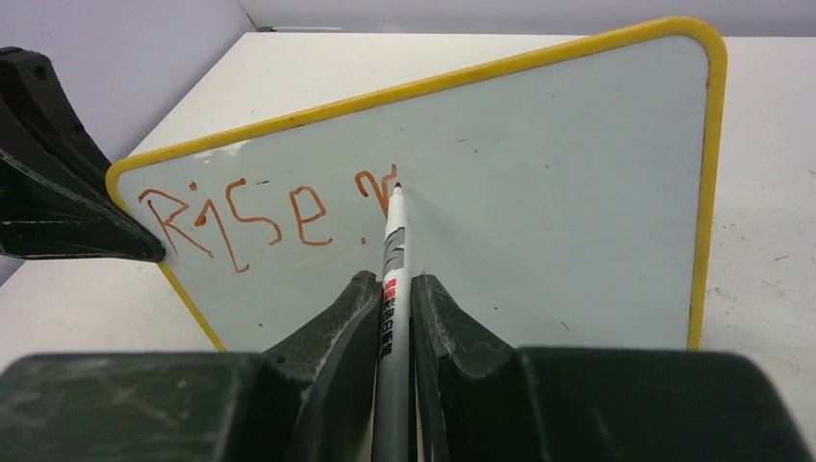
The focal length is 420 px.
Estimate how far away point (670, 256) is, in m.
0.199
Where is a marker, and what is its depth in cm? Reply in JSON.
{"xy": [392, 401], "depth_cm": 9.8}
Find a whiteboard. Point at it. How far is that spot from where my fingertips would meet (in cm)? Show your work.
Where the fingertips would meet: at (396, 281), depth ≈ 14.9 cm
Whiteboard: at (548, 153), depth ≈ 18.4 cm
Ahead = object depth - fingertip depth = 18.4 - 14.9 = 3.5 cm
Right of the fingertips ≈ 6.6 cm
Down from the fingertips ≈ -5.2 cm
Total distance = sqrt(ahead^2 + right^2 + down^2) = sqrt(3.5^2 + 6.6^2 + (-5.2)^2) = 9.1 cm
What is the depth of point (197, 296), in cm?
26.7
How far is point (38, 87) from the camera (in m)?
0.214
